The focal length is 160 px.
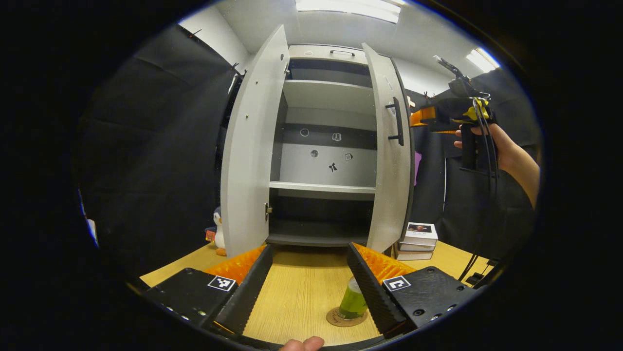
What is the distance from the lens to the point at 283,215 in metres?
0.70

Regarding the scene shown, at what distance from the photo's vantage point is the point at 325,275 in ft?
1.28

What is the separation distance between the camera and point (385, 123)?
284mm

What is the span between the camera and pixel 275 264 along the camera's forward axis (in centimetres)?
43.6

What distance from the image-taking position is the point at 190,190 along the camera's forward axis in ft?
2.10

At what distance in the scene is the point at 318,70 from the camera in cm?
56.0

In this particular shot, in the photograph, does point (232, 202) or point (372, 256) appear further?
point (232, 202)

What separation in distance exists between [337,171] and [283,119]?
0.37 meters

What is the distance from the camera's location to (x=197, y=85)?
1.827ft

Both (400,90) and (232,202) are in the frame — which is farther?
(400,90)

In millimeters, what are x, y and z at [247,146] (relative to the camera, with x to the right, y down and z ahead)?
(-116, -66, 264)

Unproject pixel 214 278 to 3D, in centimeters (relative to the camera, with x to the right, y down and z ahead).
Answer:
(-5.9, 7.0, 6.1)

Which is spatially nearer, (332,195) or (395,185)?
(395,185)

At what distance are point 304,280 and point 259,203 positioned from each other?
28.6 cm

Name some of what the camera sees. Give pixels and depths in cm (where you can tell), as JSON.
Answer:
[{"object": "grey cabinet", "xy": [326, 146], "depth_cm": 71.6}, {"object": "light wooden counter", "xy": [296, 292], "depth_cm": 29.5}, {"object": "round cork coaster", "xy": [339, 321]}, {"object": "green bottle", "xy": [352, 299]}]

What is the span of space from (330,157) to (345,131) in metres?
0.17

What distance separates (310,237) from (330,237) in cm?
6.9

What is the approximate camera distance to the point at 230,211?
0.21 meters
